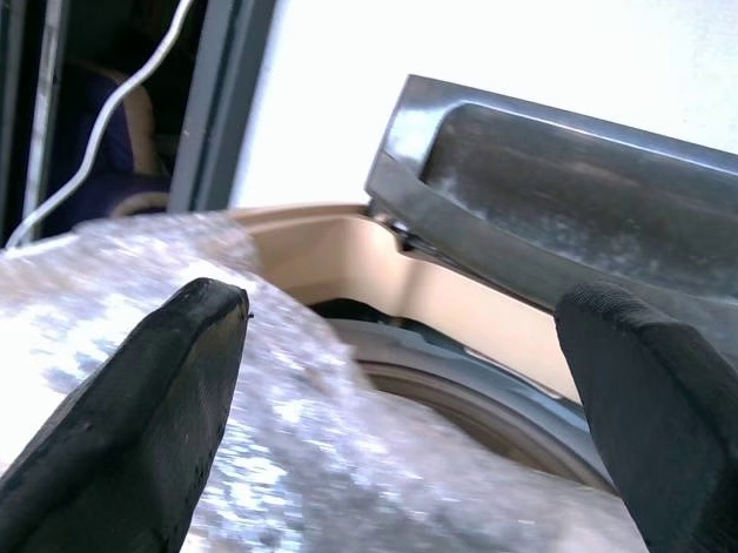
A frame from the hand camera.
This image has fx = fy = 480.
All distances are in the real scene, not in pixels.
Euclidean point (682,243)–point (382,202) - 28.4 cm
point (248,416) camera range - 16.0 cm
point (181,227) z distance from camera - 28.2 cm
